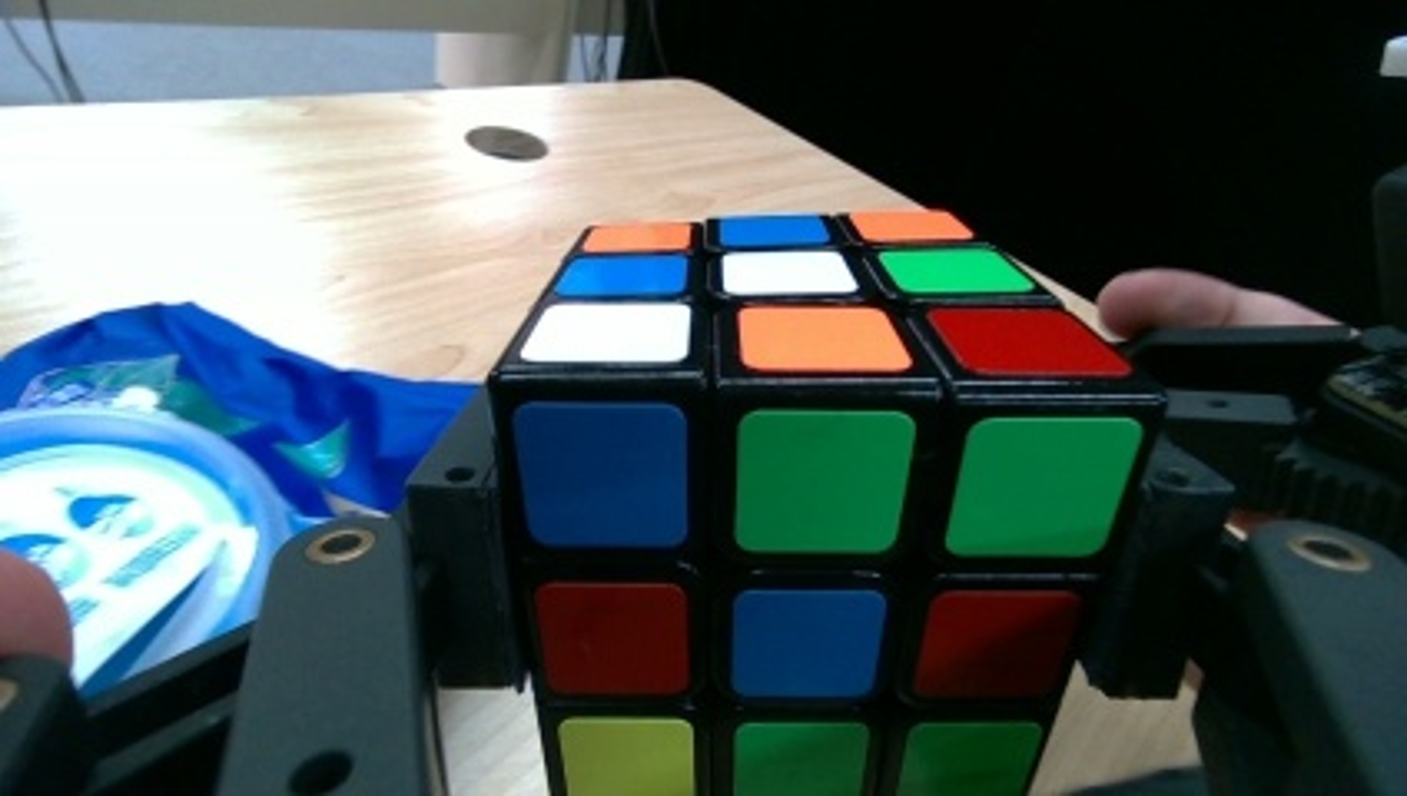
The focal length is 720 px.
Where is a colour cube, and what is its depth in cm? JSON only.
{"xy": [827, 432], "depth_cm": 6.7}
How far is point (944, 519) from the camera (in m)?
0.070
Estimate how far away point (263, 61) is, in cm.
158.8
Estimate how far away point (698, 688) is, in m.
0.080
